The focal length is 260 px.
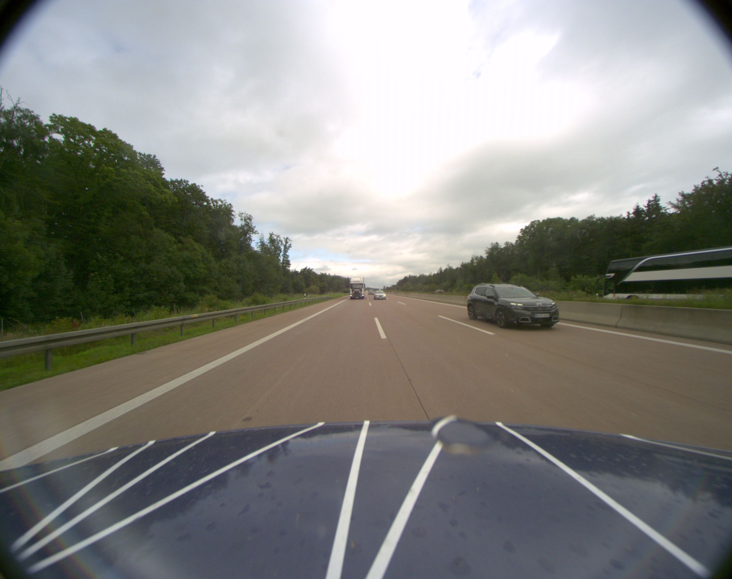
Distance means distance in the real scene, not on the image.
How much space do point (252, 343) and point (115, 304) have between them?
32482 millimetres

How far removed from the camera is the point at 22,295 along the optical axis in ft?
66.5

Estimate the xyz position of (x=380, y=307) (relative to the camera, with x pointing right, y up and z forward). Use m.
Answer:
(1.15, -1.34, 23.15)

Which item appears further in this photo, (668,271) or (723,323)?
(668,271)

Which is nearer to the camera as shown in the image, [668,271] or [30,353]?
[30,353]

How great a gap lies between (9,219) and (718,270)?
1829 inches

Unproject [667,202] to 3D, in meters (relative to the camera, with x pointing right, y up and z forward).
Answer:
(67.57, 20.11, 57.90)

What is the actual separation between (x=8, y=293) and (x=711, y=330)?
3637cm

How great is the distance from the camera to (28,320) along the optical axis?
2205 centimetres

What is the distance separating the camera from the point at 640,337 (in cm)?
768

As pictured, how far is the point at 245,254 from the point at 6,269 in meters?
51.9

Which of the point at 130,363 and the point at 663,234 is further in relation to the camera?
the point at 663,234

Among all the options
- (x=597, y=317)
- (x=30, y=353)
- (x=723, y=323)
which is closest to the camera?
(x=30, y=353)

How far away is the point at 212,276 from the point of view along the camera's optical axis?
46356 millimetres

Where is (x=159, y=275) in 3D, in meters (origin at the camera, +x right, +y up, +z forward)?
(-27.86, 2.23, 34.54)

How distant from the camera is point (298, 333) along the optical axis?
1032 cm

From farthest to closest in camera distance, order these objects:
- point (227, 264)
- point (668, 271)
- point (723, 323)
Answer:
1. point (227, 264)
2. point (668, 271)
3. point (723, 323)

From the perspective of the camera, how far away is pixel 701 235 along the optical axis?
48977mm

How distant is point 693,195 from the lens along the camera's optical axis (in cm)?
5209

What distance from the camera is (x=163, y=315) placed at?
18310mm

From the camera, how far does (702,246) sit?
5257 cm

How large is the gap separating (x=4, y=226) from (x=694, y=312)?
122ft

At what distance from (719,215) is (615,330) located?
68.3 m
